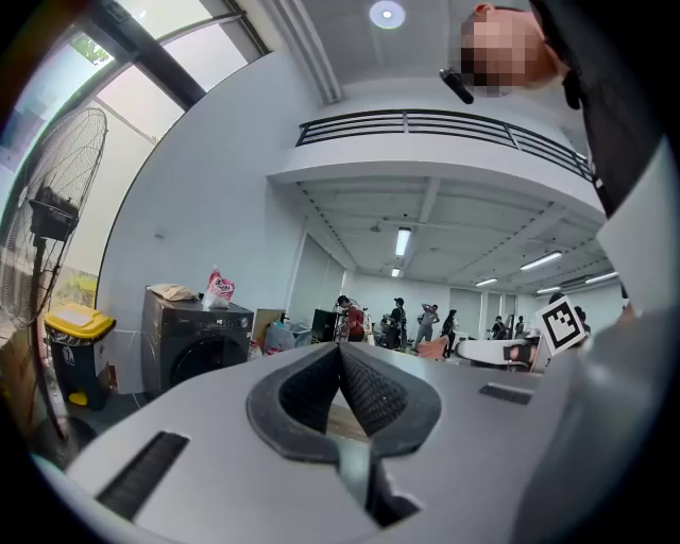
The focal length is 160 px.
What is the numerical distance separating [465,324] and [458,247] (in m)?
3.74

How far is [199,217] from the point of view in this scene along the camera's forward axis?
3.647 feet

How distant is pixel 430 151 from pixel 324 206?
77.03 inches

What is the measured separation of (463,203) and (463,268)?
3.06 m

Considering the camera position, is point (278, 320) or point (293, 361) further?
point (278, 320)

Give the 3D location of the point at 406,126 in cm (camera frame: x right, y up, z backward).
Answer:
(81.6, 173.8, -148.6)

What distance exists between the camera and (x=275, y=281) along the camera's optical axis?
2261mm

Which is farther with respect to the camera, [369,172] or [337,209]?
[337,209]

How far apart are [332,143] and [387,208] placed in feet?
4.32

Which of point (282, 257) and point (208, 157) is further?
point (282, 257)

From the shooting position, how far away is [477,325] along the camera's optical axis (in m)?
4.69

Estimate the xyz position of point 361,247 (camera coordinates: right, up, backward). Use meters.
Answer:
(0.606, 0.603, -4.306)

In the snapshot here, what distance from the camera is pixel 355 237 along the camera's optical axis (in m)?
3.79

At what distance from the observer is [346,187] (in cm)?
217.3

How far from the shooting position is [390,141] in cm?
132.9

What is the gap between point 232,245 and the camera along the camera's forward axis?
1.50m

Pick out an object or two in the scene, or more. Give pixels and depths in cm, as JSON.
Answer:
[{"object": "washing machine", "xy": [197, 344], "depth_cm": 61.1}]

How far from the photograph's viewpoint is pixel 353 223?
10.417 ft
